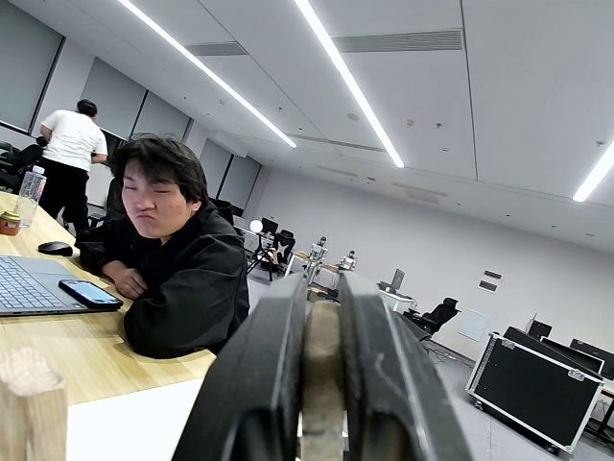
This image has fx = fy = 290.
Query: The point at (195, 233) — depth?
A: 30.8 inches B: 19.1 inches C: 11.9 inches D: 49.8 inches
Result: A
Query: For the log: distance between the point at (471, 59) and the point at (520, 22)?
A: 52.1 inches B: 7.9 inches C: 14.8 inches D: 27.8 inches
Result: C
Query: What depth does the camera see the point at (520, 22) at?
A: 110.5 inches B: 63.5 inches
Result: B
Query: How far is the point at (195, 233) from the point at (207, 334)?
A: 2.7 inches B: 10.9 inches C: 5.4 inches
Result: B
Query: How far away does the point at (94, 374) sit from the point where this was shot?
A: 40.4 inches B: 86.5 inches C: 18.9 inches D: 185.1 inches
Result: C
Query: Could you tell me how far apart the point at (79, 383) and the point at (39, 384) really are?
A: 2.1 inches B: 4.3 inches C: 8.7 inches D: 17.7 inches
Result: D
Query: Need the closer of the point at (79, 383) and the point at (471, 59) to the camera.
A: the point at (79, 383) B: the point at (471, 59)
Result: A
